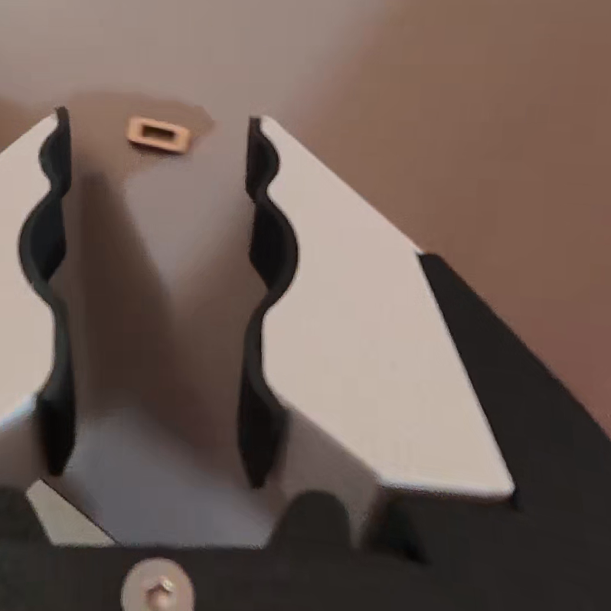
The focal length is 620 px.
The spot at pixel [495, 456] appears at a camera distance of 8 cm.
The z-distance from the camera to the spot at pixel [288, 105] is 16 cm.
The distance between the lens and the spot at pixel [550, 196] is 18 cm.
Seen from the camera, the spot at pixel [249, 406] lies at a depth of 8 cm.
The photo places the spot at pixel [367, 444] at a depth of 7 cm.
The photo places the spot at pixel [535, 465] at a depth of 8 cm.
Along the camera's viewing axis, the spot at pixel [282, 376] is 8 cm out.
